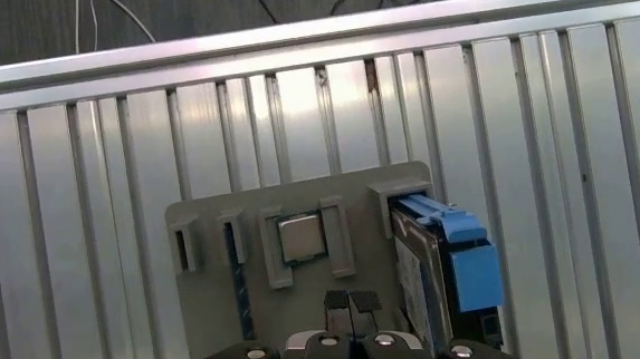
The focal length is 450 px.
Give your best guess for how wide the small processor chip @ x=297, y=238 is. (in mm)
31 mm
What's the z-distance of the disk @ x=459, y=253 from the camera? (in mm)
192 mm
